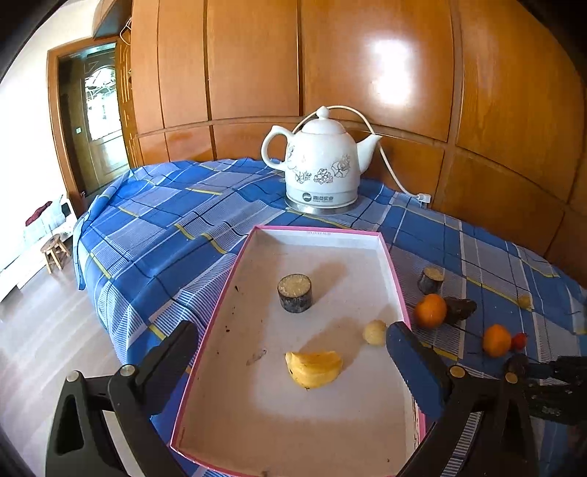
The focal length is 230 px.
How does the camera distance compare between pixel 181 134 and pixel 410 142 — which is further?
pixel 181 134

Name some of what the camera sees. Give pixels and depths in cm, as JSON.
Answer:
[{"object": "tray", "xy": [348, 275], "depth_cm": 28.5}]

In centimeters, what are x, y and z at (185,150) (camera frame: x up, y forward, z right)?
(47.1, 84.5, -47.6)

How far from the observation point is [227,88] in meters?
0.572

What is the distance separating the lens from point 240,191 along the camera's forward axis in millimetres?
475

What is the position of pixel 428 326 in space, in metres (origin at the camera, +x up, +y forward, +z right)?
(-0.076, 0.204, 0.148)

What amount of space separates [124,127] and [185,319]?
2.756m

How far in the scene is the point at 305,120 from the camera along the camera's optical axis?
51.6 centimetres

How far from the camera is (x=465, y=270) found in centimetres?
29.2

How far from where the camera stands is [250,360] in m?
0.197

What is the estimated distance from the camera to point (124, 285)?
264 millimetres

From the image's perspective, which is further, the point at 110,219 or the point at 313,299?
the point at 110,219

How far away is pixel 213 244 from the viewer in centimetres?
33.7

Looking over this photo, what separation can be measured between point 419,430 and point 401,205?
0.444m

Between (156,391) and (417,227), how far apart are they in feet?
1.461

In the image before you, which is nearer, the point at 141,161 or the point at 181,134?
the point at 181,134

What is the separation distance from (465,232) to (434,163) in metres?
0.171

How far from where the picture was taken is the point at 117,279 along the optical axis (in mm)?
267
